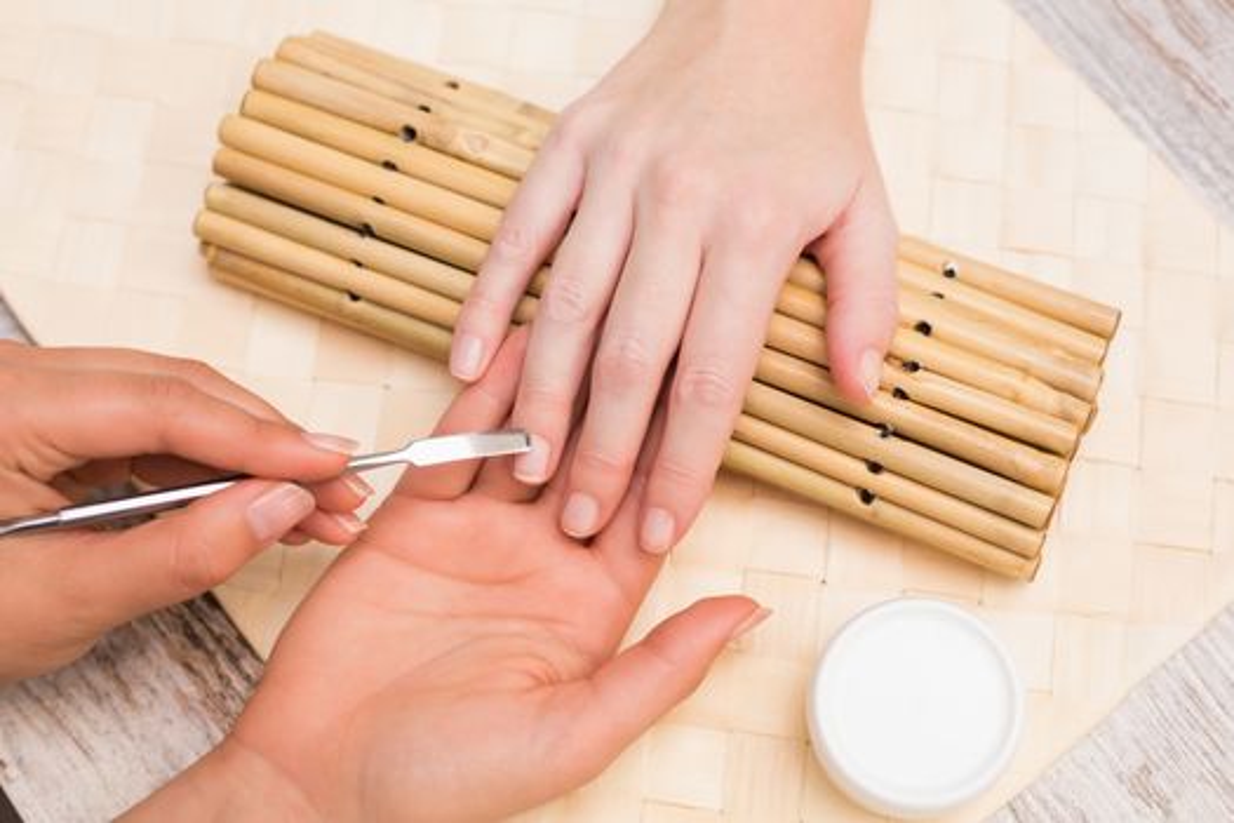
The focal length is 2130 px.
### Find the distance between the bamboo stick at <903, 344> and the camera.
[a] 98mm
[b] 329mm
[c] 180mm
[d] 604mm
d

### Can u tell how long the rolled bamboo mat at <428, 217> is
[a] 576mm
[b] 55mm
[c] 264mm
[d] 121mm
c

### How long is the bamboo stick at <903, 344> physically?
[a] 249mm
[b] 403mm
a

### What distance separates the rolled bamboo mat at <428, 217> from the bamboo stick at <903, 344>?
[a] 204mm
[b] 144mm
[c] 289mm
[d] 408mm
b

